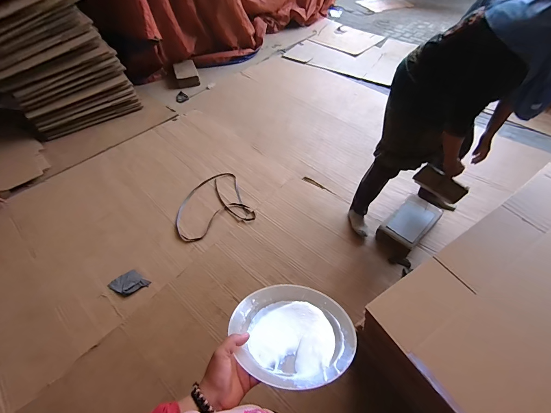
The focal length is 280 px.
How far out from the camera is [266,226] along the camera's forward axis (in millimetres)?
1579

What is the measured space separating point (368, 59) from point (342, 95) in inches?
23.02

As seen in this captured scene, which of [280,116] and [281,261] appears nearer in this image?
[281,261]

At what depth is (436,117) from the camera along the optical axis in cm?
113.2

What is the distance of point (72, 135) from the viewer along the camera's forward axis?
1886mm

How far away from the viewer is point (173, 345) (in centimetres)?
121.1

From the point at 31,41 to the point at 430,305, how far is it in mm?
2411

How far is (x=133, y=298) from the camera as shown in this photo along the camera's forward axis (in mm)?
1326

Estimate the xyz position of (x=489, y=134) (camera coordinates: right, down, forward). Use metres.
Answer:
(0.904, -0.304, 1.174)

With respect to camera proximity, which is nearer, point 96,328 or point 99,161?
point 96,328

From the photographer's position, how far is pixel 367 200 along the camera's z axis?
1.490 meters

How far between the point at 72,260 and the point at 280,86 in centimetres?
196.4

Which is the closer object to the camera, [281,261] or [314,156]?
[281,261]

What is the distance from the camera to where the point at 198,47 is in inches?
96.04

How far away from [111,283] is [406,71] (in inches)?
65.28

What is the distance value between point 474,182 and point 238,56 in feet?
7.168

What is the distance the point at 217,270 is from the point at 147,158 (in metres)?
0.872

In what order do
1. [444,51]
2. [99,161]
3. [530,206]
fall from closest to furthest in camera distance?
1. [530,206]
2. [444,51]
3. [99,161]

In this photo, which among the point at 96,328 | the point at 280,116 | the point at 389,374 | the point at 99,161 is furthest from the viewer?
the point at 280,116

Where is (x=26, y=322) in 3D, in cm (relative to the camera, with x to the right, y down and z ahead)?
(-110.5, 51.6, 123.0)

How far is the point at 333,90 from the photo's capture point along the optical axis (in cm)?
229.0

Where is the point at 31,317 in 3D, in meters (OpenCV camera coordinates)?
(-1.098, 0.497, 1.247)

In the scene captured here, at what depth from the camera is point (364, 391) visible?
116.0cm
